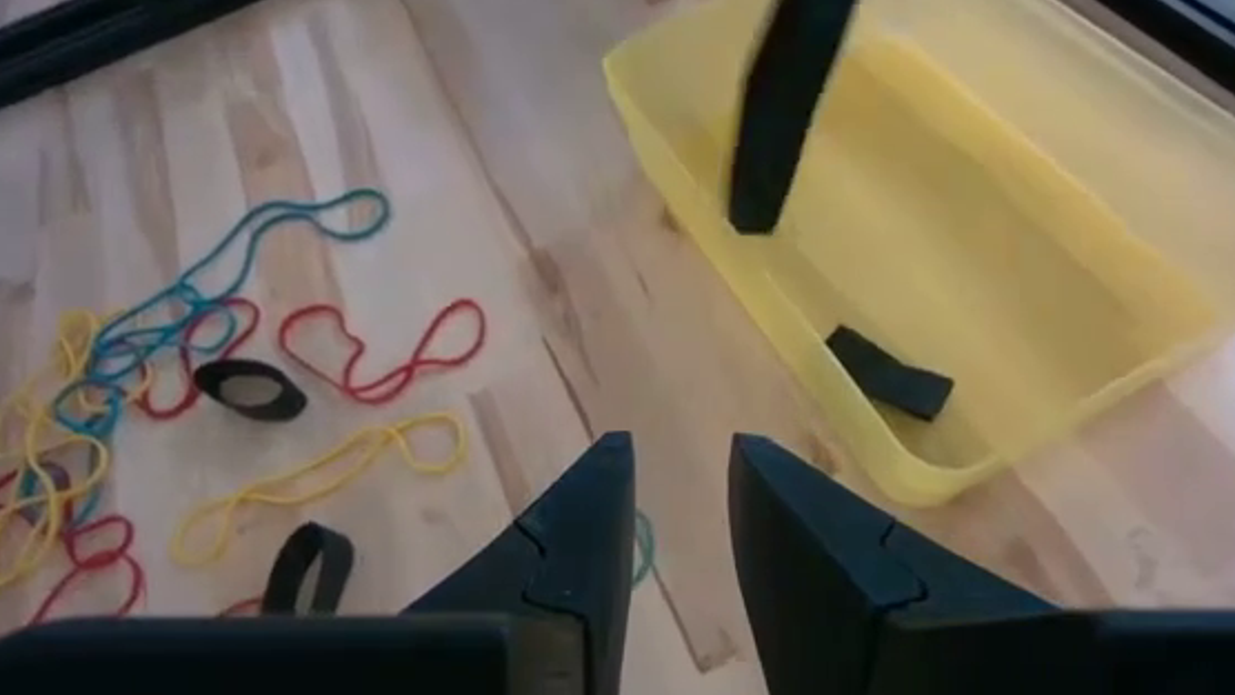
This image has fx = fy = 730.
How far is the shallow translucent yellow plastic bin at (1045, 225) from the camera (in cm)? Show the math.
Physical span ~ 19.1 cm
Edges: (746, 306), (1129, 52)
Span in the image = sqrt((1129 - 746)**2 + (306 - 52)**2) = 460 px
Distance from the camera = focal length * physical span / span in the image = 730 * 19.1 / 460 = 30.3 cm
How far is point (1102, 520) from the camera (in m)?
0.270
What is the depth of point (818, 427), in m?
0.307
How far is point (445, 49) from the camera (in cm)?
48.0
